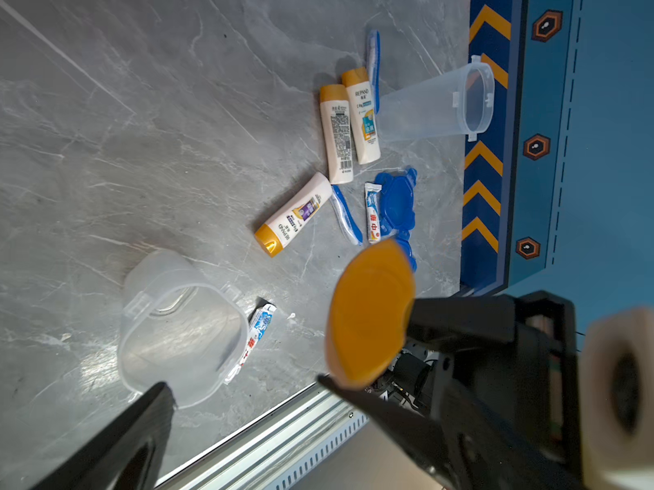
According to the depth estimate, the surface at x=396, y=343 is 0.08 m from the camera.
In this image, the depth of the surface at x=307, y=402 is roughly 0.44 m.
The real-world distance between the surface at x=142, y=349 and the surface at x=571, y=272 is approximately 0.75 m.
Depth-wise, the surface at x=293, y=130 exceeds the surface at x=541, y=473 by 0.29 m.
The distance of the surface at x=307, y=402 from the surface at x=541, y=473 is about 0.43 m.
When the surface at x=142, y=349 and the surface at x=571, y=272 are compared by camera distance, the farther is the surface at x=571, y=272.
